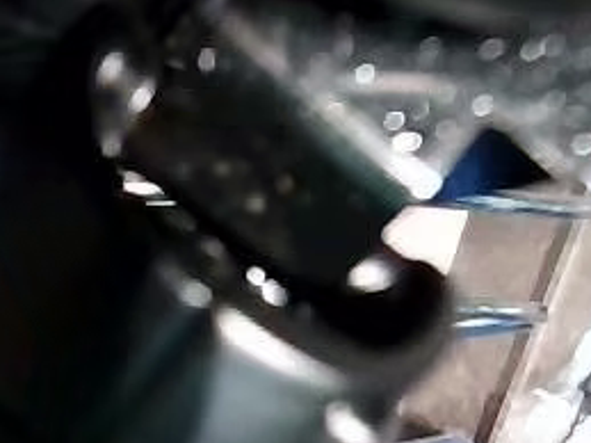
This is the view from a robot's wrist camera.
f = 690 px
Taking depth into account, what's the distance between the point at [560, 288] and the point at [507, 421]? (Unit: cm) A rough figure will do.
19 cm.
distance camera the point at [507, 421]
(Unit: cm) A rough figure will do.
100 cm.
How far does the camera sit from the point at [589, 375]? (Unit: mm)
1083 mm.
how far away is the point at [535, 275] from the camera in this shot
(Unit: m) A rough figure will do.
0.97 m.
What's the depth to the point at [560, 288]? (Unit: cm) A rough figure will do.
96 cm.
